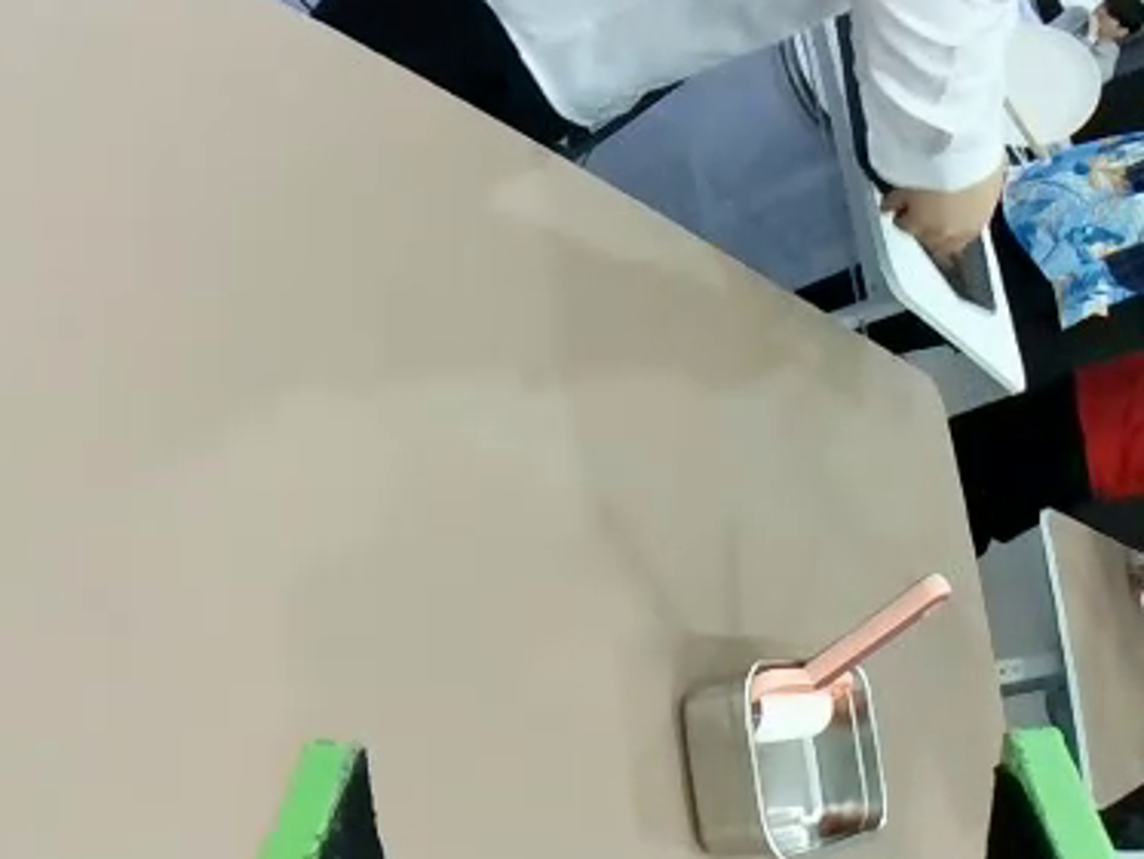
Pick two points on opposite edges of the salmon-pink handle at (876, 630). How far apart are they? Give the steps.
True span ≈ 11.0 cm
Endpoints: (807, 680), (947, 581)
Span in pixels = √((947 - 807)² + (680 - 581)²) = 171 px
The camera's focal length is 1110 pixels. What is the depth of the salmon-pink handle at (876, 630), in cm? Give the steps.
Distance from the camera = focal length × true span / span in pixels = 1110 × 11.0 / 171 = 71.4 cm
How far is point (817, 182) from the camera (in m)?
3.49
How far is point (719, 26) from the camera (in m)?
0.79
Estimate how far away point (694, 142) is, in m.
2.79
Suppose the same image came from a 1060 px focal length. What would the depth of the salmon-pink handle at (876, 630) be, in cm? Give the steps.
Distance from the camera = focal length × true span / span in pixels = 1060 × 11.0 / 171 = 68.2 cm
